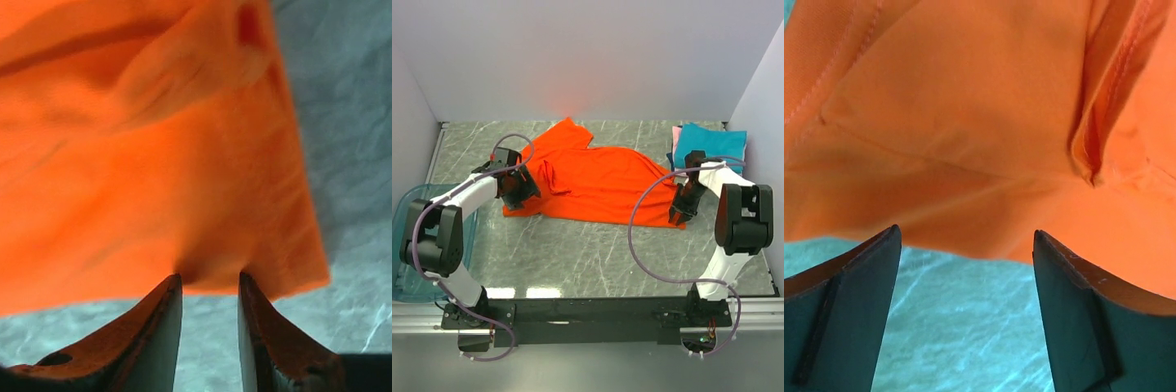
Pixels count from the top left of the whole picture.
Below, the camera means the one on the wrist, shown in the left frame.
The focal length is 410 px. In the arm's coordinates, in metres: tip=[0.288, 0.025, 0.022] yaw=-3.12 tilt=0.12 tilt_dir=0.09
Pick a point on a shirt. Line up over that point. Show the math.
Shirt: at (90, 143)
Where the gripper would land: (212, 265)
Gap right in the picture ≈ -0.033 m
Gap up in the picture ≈ 0.055 m
Picture right, in the arm's axes = (cos(yaw), sin(yaw)) = (cos(-3.12), sin(-3.12)) = (-1.000, -0.022)
Picture up, in the arm's axes = (-sin(yaw), cos(yaw)) = (0.022, -1.000)
Move = gap right * picture right + gap up * picture up = -0.033 * (-1.000, -0.022) + 0.055 * (0.022, -1.000) = (0.034, -0.054) m
New position = tip + move = (0.288, 0.025) + (0.034, -0.054) = (0.322, -0.029) m
Distance to move = sqrt(0.034^2 + (-0.054)^2) = 0.064 m
Lined up already (within 0.02 m)? 0.064 >= 0.02, so no
